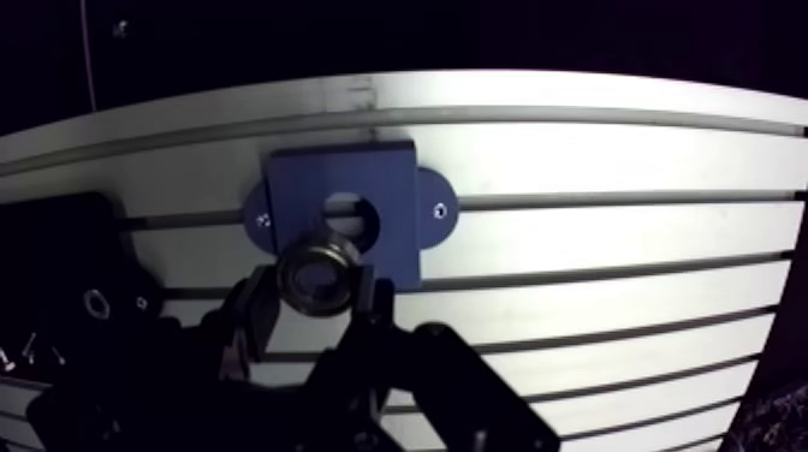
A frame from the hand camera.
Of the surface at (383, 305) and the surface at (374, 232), the surface at (383, 305) is higher.
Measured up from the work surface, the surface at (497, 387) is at 0.161 m.
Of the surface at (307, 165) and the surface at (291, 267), the surface at (291, 267) is higher.
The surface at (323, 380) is 0.164 m above the work surface.
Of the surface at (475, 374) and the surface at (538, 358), the surface at (538, 358) is lower.
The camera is 0.245 m above the work surface.
